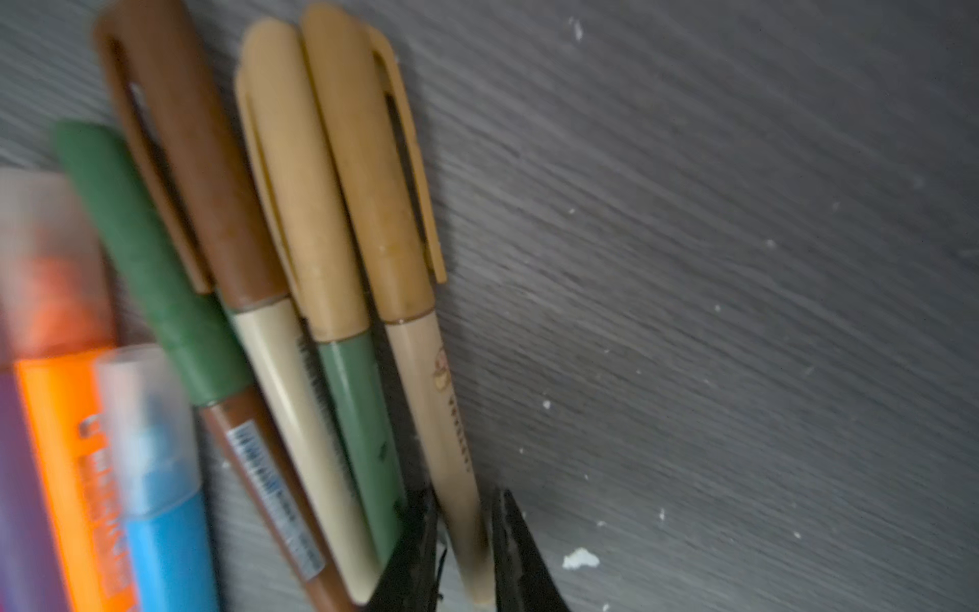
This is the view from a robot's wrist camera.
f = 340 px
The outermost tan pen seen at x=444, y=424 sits 2.7 cm from the gripper's fingertips.
